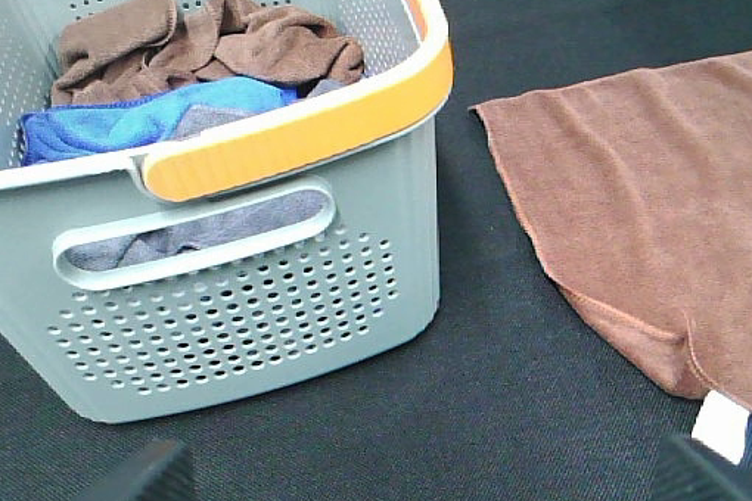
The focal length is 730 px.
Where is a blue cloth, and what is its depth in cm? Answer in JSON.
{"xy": [131, 118], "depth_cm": 49.8}
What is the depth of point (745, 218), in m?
0.500
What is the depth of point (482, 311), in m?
0.465
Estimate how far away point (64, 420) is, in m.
0.434
